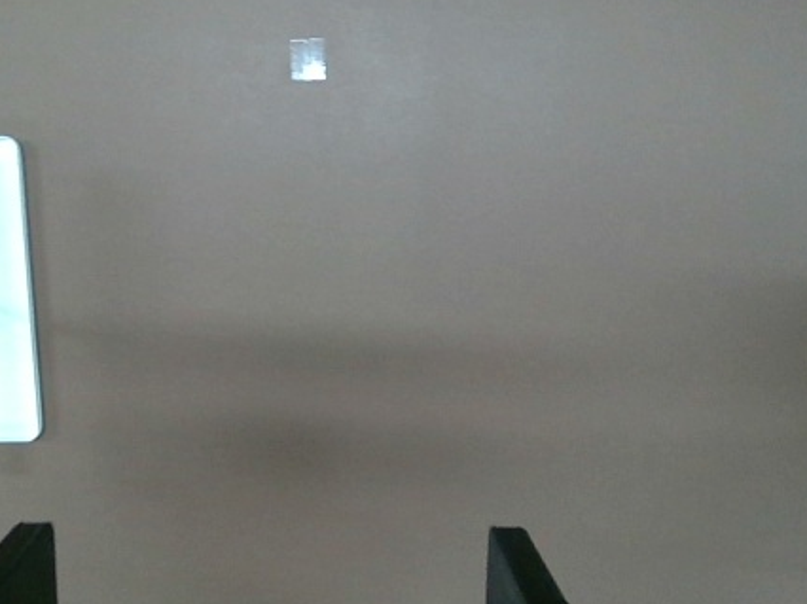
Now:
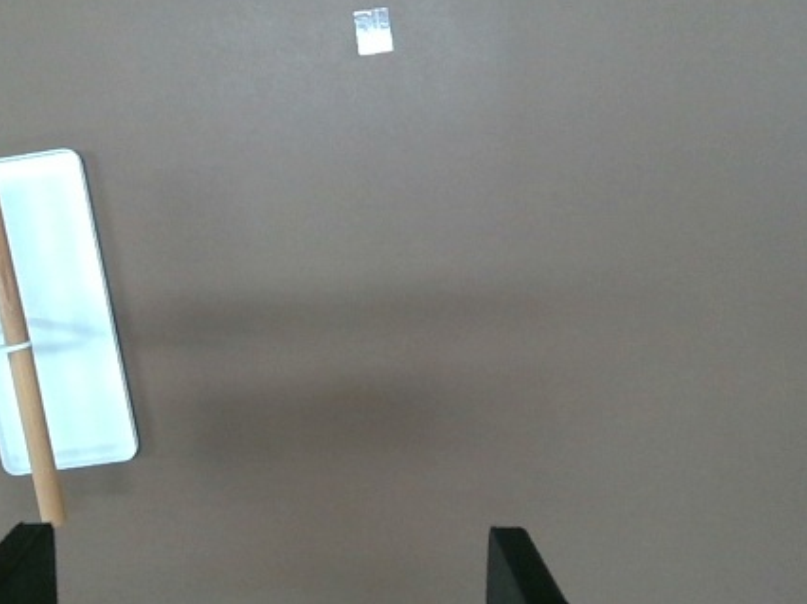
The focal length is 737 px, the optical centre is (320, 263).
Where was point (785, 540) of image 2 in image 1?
[665, 603]
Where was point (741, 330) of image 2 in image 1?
[638, 388]
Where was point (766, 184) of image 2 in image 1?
[673, 248]
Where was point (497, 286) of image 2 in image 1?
[403, 317]
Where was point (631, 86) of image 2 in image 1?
[550, 138]
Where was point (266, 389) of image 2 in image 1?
[170, 389]
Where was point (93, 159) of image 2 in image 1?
[32, 150]
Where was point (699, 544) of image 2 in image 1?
[580, 596]
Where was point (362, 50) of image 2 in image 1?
[296, 75]
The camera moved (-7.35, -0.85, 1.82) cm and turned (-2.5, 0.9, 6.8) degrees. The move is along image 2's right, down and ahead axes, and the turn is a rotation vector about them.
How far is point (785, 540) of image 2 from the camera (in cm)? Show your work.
In image 1: (665, 603)
Lens distortion: small
Corrected for the turn = (665, 603) rotated by (2.5, -0.9, -6.8) degrees = (680, 521)
Shift in x = 680 − 785 = -105 px
Pixels from centre = 680 − 320 = 360 px
Depth = (focal length × move right − pixels from centre × move ahead) / shift = (737 × (-7.35) − 360 × 1.82) / (-105) = (-5416.95 − 655.2) / (-105) = -6072.15 / (-105) = 57.8 cm
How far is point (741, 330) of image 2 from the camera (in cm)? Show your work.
In image 1: (638, 388)
Lens distortion: small
Corrected for the turn = (638, 388) rotated by (2.5, -0.9, -6.8) degrees = (633, 317)
Shift in x = 633 − 741 = -108 px
Pixels from centre = 633 − 320 = 313 px
Depth = (focal length × move right − pixels from centre × move ahead) / shift = (737 × (-7.35) − 313 × 1.82) / (-108) = (-5416.95 − 569.66) / (-108) = -5986.61 / (-108) = 55.4 cm
